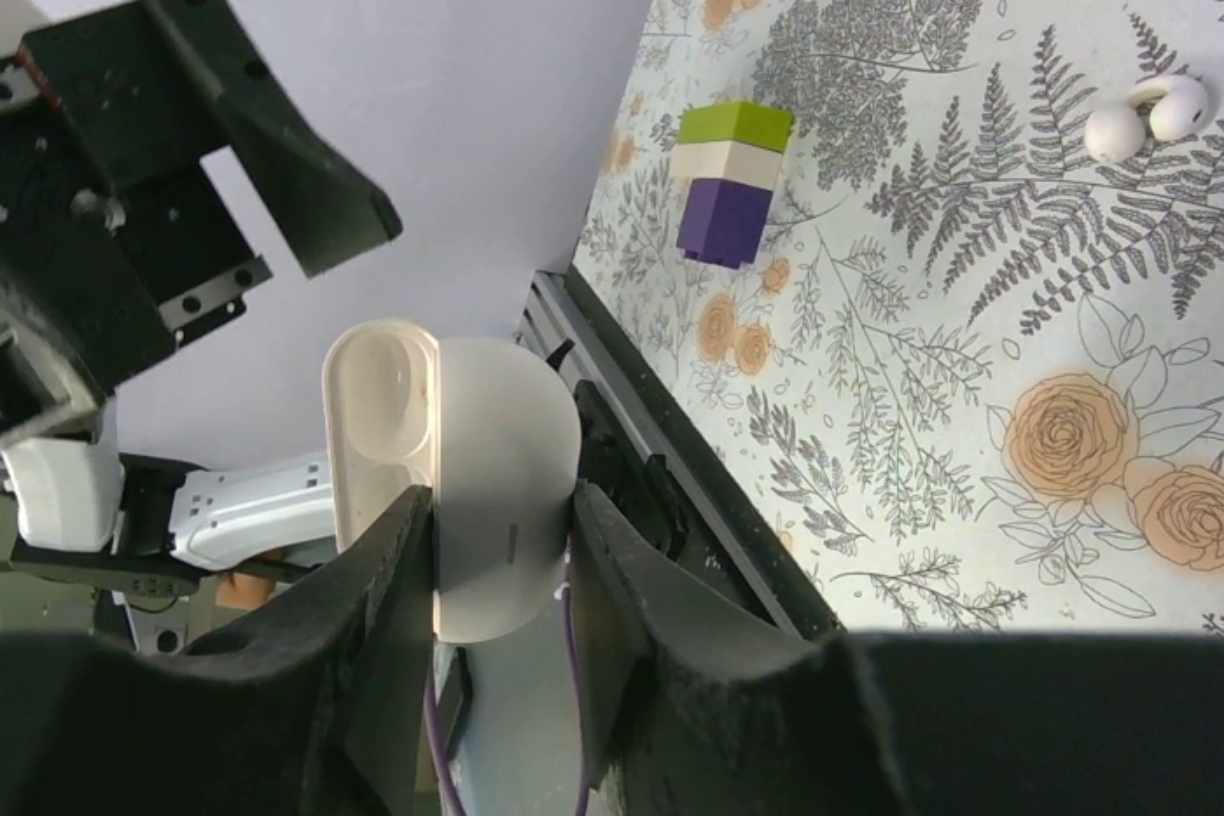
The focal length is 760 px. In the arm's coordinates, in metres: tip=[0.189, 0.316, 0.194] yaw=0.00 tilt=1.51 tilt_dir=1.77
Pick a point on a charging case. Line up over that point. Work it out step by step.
Charging case: at (450, 413)
Where the gripper would land: (501, 498)
Gap right in the picture ≈ 0.028 m, ignoring height (the point only appears left of the landing spot because of the viewpoint)
Gap up in the picture ≈ 0.002 m
Picture right, in the arm's axes = (cos(yaw), sin(yaw)) = (cos(0.00), sin(0.00)) = (1.000, 0.000)
Picture up, in the arm's axes = (-sin(yaw), cos(yaw)) = (0.000, 1.000)
Move = gap right * picture right + gap up * picture up = 0.028 * (1.000, 0.000) + 0.002 * (0.000, 1.000) = (0.028, 0.002) m
Goal = tip + move = (0.189, 0.316) + (0.028, 0.002) = (0.217, 0.318) m
Length of the move = sqrt(0.028^2 + 0.002^2) = 0.028 m
Lined up before the move (within 0.02 m)? 0.028 >= 0.02, so no
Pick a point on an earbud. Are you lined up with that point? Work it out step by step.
Earbud: at (1181, 112)
Where the gripper would land: (501, 498)
Gap right in the picture ≈ 0.052 m
Gap up in the picture ≈ 0.112 m
Picture right, in the arm's axes = (cos(yaw), sin(yaw)) = (cos(0.00), sin(0.00)) = (1.000, 0.000)
Picture up, in the arm's axes = (-sin(yaw), cos(yaw)) = (0.000, 1.000)
Move = gap right * picture right + gap up * picture up = 0.052 * (1.000, 0.000) + 0.112 * (0.000, 1.000) = (0.052, 0.112) m
Goal = tip + move = (0.189, 0.316) + (0.052, 0.112) = (0.241, 0.428) m
Length of the move = sqrt(0.052^2 + 0.112^2) = 0.123 m
Lined up (within 0.02 m)? 0.123 >= 0.02, so no
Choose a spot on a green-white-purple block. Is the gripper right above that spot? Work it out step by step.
Green-white-purple block: at (723, 226)
Where the gripper would land: (501, 498)
Gap right in the picture ≈ -0.125 m, ignoring height (the point only appears right of the landing spot because of the viewpoint)
Gap up in the picture ≈ 0.215 m
Picture right, in the arm's axes = (cos(yaw), sin(yaw)) = (cos(0.00), sin(0.00)) = (1.000, 0.000)
Picture up, in the arm's axes = (-sin(yaw), cos(yaw)) = (0.000, 1.000)
Move = gap right * picture right + gap up * picture up = -0.125 * (1.000, 0.000) + 0.215 * (0.000, 1.000) = (-0.125, 0.215) m
Goal = tip + move = (0.189, 0.316) + (-0.125, 0.215) = (0.064, 0.531) m
Length of the move = sqrt((-0.125)^2 + 0.215^2) = 0.249 m
Lined up (within 0.02 m)? 0.249 >= 0.02, so no
